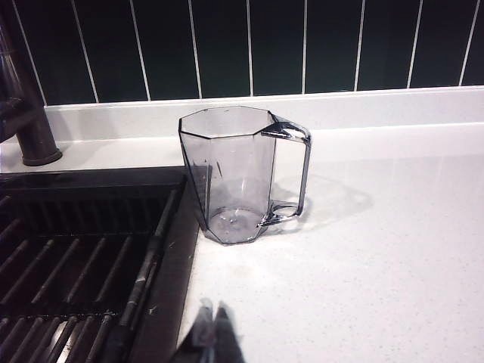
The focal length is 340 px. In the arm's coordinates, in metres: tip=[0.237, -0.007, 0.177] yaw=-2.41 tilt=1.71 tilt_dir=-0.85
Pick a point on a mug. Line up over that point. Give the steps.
Mug: pixel (238, 174)
Spot straight below the gripper: below the picture
Offset right in the picture ~ -0.002 m
Offset up in the picture ~ 0.171 m
Picture right, in the arm's axes = (cos(yaw), sin(yaw)) = (cos(-2.41), sin(-2.41)) = (-0.744, -0.668)
Picture up, in the arm's axes = (-sin(yaw), cos(yaw)) = (0.668, -0.744)
Move = offset right * picture right + offset up * picture up = -0.002 * (-0.744, -0.668) + 0.171 * (0.668, -0.744) = (0.116, -0.126) m
Goal = tip + move = (0.237, -0.007) + (0.116, -0.126) = (0.353, -0.133) m
Length of the move = sqrt(0.116**2 + (-0.126)**2) = 0.171 m
Lined up to begin with (within 0.02 m)? 0.171 >= 0.02, so no
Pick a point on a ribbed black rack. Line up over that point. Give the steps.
Ribbed black rack: pixel (69, 280)
Spot straight below the gripper: below the picture
Offset right in the picture ~ -0.188 m
Offset up in the picture ~ 0.211 m
Picture right, in the arm's axes = (cos(yaw), sin(yaw)) = (cos(-2.41), sin(-2.41)) = (-0.744, -0.668)
Picture up, in the arm's axes = (-sin(yaw), cos(yaw)) = (0.668, -0.744)
Move = offset right * picture right + offset up * picture up = -0.188 * (-0.744, -0.668) + 0.211 * (0.668, -0.744) = (0.281, -0.031) m
Goal = tip + move = (0.237, -0.007) + (0.281, -0.031) = (0.518, -0.038) m
Length of the move = sqrt(0.281**2 + (-0.031)**2) = 0.283 m
Lined up to begin with (within 0.02 m)? 0.283 >= 0.02, so no
